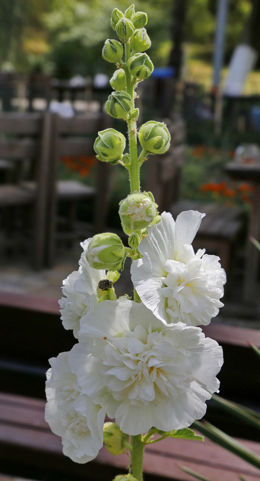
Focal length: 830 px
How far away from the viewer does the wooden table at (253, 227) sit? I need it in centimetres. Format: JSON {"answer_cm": 410.3}
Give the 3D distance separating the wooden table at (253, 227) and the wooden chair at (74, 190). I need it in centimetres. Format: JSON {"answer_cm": 122.3}
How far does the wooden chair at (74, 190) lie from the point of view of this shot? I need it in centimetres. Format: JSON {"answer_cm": 485.4}
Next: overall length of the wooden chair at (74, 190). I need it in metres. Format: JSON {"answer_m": 0.870}
